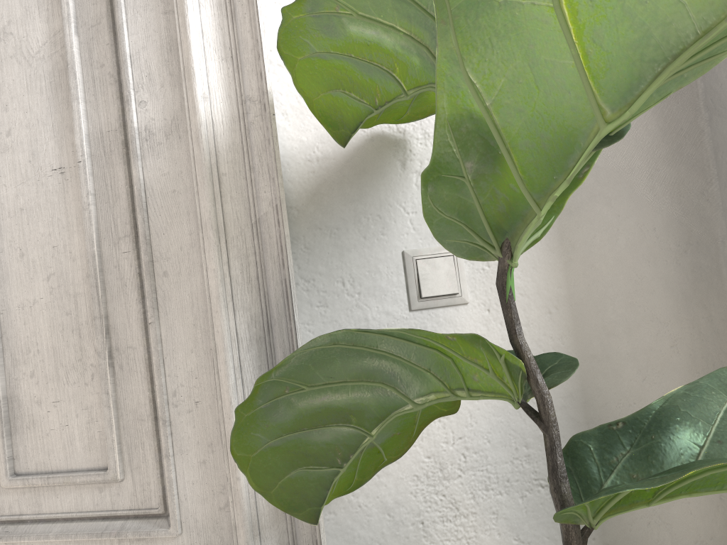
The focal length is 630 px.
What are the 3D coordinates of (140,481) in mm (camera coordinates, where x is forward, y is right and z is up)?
(846, -299, -274)

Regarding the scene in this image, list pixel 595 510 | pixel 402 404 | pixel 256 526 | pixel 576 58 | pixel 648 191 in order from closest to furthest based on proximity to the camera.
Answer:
pixel 576 58 < pixel 595 510 < pixel 402 404 < pixel 256 526 < pixel 648 191

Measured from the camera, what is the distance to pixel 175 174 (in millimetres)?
820

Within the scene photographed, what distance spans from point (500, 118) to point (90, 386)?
700 mm

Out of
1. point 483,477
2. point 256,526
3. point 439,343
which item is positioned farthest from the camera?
point 483,477

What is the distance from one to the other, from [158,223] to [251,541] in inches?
16.4

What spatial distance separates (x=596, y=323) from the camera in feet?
2.84

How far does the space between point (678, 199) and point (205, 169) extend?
65cm

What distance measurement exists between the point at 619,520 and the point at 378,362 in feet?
1.63

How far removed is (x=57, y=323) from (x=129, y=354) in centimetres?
13

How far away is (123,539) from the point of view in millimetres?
829

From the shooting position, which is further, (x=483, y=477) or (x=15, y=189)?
(x=15, y=189)

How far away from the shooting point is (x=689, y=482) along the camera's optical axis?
407 millimetres

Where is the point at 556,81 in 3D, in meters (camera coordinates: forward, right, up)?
(0.38, 0.12, 0.12)

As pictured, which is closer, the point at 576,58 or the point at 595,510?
the point at 576,58

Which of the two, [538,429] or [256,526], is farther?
[538,429]

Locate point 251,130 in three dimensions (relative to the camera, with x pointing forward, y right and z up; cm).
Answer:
(79, -14, 19)

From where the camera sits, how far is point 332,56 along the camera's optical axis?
2.28 feet

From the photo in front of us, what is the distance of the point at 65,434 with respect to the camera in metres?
0.88

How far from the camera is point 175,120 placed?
2.69 feet

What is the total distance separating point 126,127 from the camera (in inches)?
33.9

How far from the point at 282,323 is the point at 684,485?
482 mm

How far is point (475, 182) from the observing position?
458 mm
